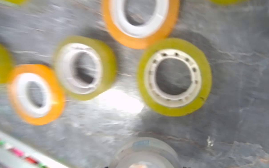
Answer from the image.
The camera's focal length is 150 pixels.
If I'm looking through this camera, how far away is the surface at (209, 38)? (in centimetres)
about 10.4 centimetres
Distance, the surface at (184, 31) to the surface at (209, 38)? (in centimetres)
about 1.8 centimetres
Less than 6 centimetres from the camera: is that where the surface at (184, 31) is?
no
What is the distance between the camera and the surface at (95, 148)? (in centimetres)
about 14.4 centimetres
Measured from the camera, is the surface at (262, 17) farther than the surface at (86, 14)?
no
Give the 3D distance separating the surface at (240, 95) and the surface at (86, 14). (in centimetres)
about 13.1 centimetres
